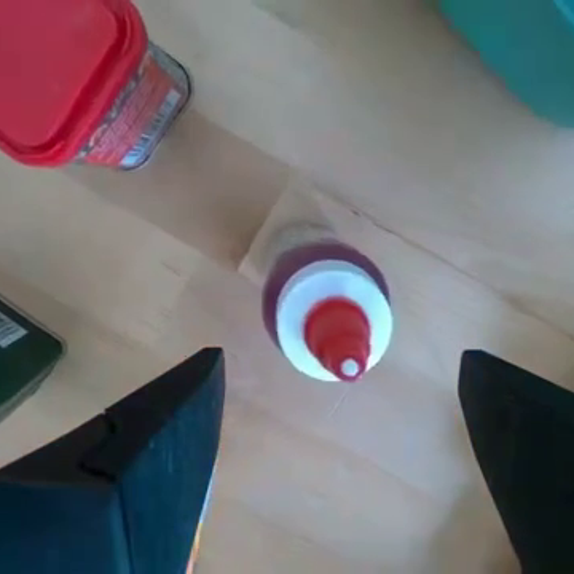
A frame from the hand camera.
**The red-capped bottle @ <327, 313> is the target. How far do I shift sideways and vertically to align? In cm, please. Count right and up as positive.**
-0.4, 0.9

